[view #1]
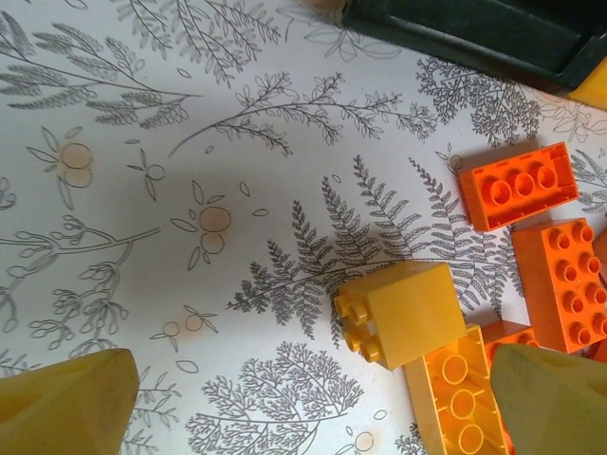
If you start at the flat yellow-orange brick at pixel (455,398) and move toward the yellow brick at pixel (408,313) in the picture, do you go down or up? up
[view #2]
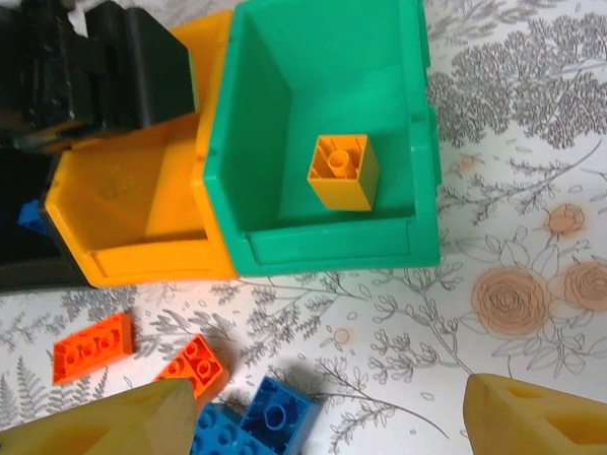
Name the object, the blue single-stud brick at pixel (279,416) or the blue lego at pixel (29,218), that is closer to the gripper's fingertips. the blue single-stud brick
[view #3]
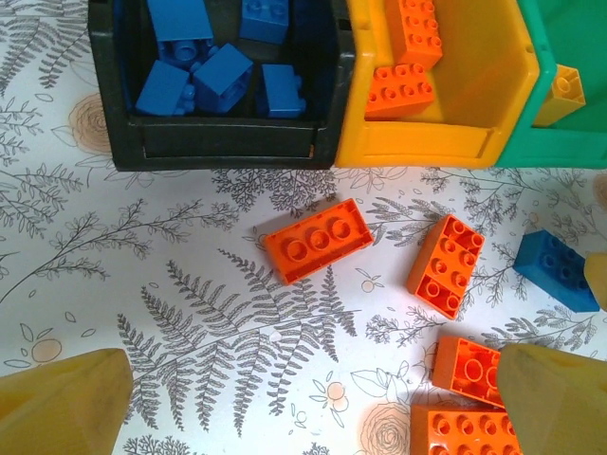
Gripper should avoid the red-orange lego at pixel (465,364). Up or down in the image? up
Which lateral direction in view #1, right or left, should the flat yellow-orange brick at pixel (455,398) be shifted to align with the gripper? left
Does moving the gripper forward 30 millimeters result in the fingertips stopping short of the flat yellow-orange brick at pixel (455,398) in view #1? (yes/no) yes
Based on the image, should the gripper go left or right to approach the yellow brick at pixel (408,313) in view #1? right
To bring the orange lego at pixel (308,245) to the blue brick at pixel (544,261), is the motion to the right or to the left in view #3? right
